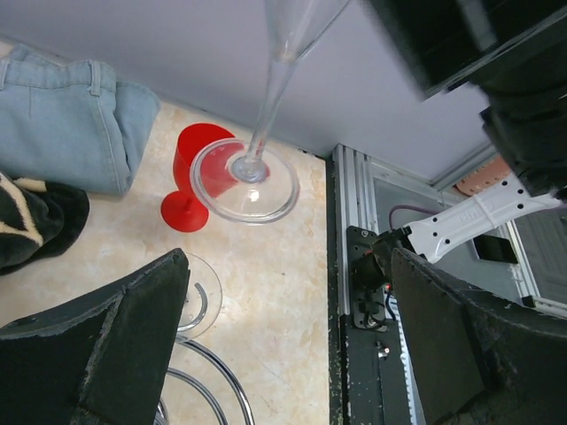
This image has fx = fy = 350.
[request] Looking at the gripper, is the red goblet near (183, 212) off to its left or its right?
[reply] Pretty sure it's left.
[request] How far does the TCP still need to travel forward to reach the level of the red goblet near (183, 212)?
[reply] 26.8cm ahead.
